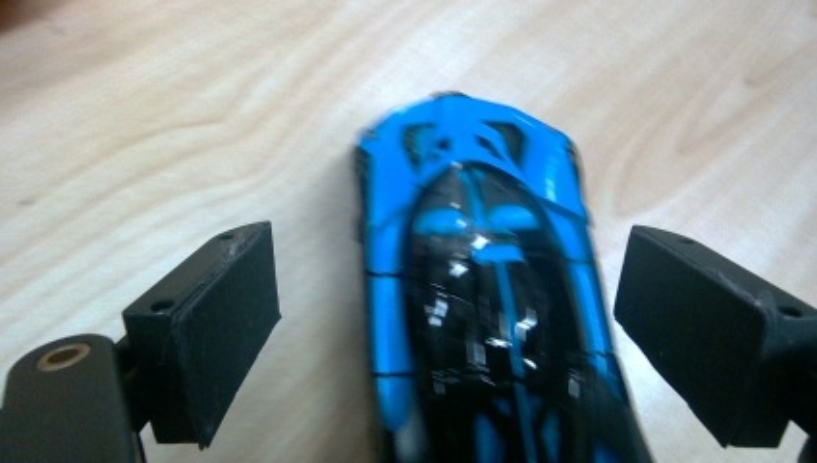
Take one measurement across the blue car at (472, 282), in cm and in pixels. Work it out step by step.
Real span ~ 5.5 cm
Edge pixels: (367, 291), (595, 273)
Span in the image = sqrt((595 - 367)**2 + (291 - 273)**2) = 229 px
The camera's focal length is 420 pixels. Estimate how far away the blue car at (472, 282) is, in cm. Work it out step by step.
Distance = focal length * real span / span in the image = 420 * 5.5 / 229 = 10.1 cm
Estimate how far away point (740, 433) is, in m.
0.067
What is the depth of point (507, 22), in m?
0.173
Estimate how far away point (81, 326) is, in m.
0.122
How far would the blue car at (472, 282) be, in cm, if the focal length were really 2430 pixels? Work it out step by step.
Distance = focal length * real span / span in the image = 2430 * 5.5 / 229 = 58.4 cm
